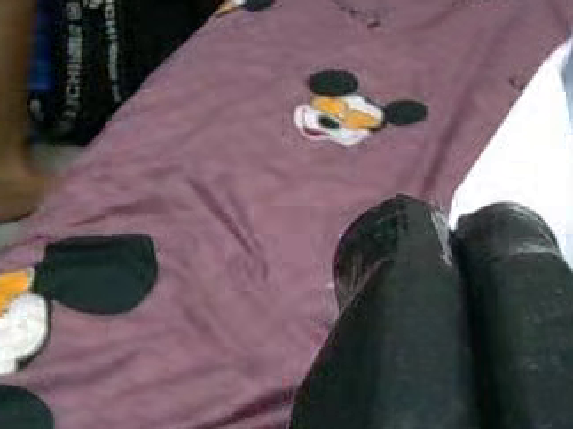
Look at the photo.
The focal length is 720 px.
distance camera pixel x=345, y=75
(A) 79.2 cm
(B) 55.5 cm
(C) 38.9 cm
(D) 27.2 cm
(A)
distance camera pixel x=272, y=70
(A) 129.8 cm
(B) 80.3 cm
(B)
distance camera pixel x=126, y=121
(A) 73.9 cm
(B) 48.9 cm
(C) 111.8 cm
(A)
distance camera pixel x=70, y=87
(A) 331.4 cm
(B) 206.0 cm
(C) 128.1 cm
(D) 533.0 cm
(C)
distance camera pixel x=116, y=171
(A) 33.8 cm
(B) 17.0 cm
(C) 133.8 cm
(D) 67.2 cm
(D)
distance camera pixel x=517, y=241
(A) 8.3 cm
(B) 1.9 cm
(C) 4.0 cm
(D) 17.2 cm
(A)
